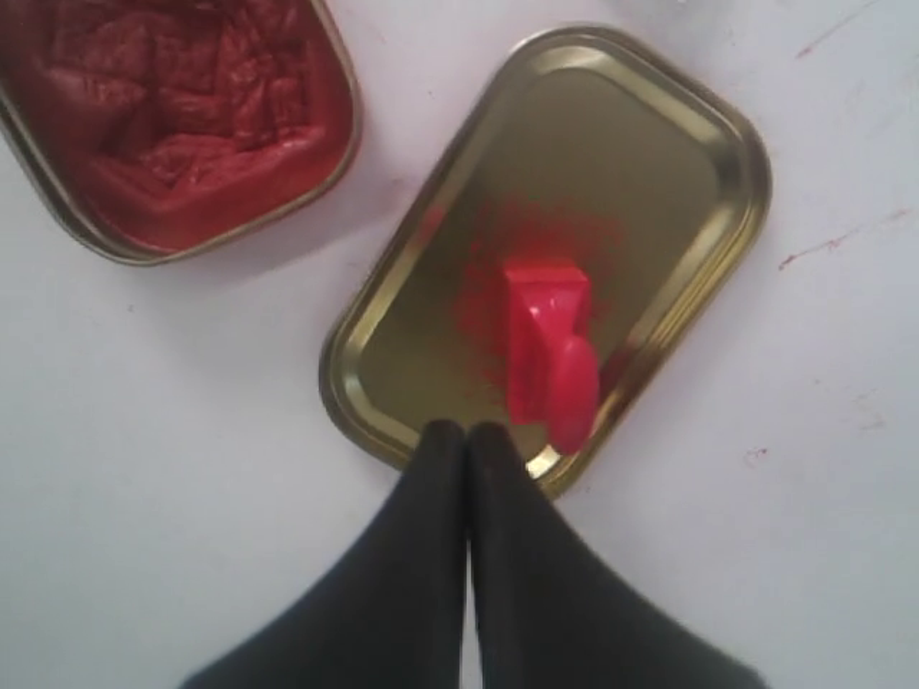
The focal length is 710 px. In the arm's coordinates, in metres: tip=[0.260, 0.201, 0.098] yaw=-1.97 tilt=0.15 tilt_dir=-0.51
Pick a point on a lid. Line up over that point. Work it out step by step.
Lid: at (618, 157)
Going straight down, the gripper lands at: (452, 365)
Offset right in the image ≈ 0.044 m
Offset up in the image ≈ 0.061 m
Image right, in the arm's axes = (cos(yaw), sin(yaw)) = (cos(-1.97), sin(-1.97)) = (-0.389, -0.921)
Image up, in the arm's axes = (-sin(yaw), cos(yaw)) = (0.921, -0.389)
Move = offset right × image right + offset up × image up = 0.044 × (-0.389, -0.921) + 0.061 × (0.921, -0.389) = (0.039, -0.064) m
Goal = tip + move = (0.260, 0.201) + (0.039, -0.064) = (0.299, 0.137) m
Length of the move = √(0.039² + (-0.064)²) = 0.075 m
Lined up to begin with (within 0.02 m)? 0.075 ≥ 0.02, so no
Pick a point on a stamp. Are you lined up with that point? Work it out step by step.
Stamp: at (547, 336)
Going straight down, the gripper lands at: (452, 365)
Offset right in the image ≈ 0.020 m
Offset up in the image ≈ 0.019 m
Image right, in the arm's axes = (cos(yaw), sin(yaw)) = (cos(-1.97), sin(-1.97)) = (-0.389, -0.921)
Image up, in the arm's axes = (-sin(yaw), cos(yaw)) = (0.921, -0.389)
Move = offset right × image right + offset up × image up = 0.020 × (-0.389, -0.921) + 0.019 × (0.921, -0.389) = (0.010, -0.026) m
Goal = tip + move = (0.260, 0.201) + (0.010, -0.026) = (0.270, 0.175) m
Length of the move = √(0.010² + (-0.026)²) = 0.028 m
Lined up (within 0.02 m)? 0.028 ≥ 0.02, so no
